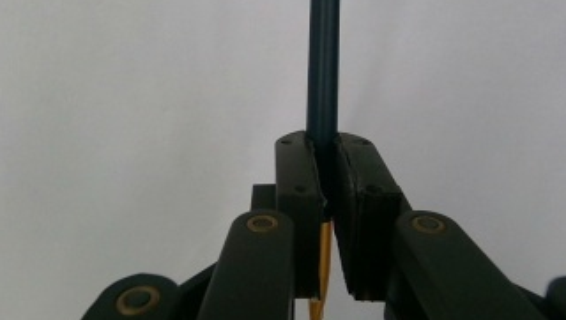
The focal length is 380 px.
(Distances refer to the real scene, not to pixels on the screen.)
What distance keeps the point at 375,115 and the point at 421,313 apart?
0.380ft

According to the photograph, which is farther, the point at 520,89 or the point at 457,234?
the point at 520,89

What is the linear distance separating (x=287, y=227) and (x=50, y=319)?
0.567ft

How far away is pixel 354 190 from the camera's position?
8.2 cm

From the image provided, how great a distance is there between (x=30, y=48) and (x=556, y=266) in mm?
263

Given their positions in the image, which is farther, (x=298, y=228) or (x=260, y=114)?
(x=260, y=114)

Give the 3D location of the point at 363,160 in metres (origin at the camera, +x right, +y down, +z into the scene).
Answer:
(0.019, 0.000, 0.093)

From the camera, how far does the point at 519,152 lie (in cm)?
17.1

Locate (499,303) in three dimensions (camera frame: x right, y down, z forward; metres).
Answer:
(0.031, 0.020, 0.055)

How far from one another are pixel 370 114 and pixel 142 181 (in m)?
0.11

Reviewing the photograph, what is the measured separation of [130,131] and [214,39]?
2.29 inches

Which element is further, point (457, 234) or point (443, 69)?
point (443, 69)

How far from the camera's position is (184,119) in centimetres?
17.7

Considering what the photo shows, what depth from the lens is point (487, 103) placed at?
0.17 meters

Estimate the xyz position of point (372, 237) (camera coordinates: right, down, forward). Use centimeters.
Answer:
(1.9, 1.6, 8.1)

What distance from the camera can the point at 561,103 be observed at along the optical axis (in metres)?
0.17

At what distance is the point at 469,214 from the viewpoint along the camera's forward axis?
0.571 ft

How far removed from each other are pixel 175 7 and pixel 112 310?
15.1 centimetres

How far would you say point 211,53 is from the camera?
0.17 m

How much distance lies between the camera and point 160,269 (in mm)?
181

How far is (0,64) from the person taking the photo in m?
0.18
